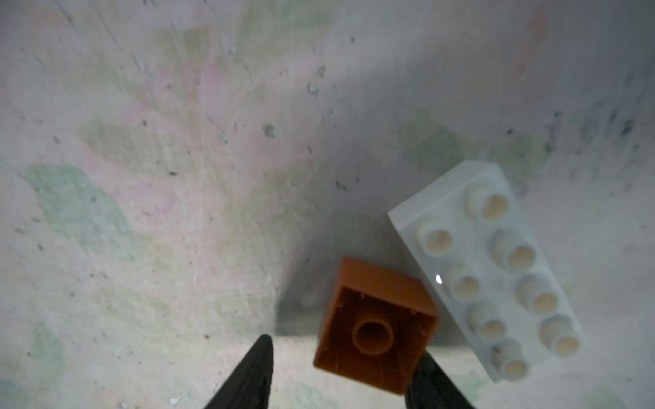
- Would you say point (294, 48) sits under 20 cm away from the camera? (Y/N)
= Y.
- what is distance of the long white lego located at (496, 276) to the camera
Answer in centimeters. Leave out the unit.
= 6.8
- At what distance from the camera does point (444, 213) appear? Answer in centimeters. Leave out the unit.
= 6.6
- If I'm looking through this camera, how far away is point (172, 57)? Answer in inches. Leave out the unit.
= 3.1
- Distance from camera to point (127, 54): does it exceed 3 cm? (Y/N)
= Y.
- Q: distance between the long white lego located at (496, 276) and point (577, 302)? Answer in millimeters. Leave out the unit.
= 55
